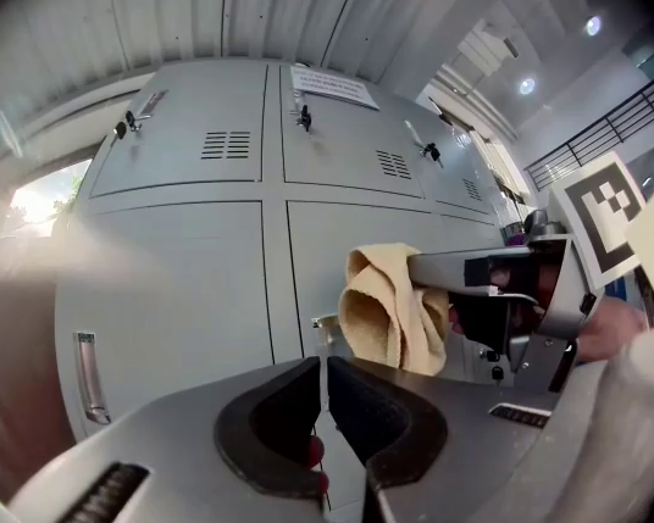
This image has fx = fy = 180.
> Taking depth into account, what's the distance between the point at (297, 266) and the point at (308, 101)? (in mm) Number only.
342
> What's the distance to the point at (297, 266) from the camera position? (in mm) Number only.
201
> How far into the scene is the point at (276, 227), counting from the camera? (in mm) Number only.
206
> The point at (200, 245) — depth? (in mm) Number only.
172
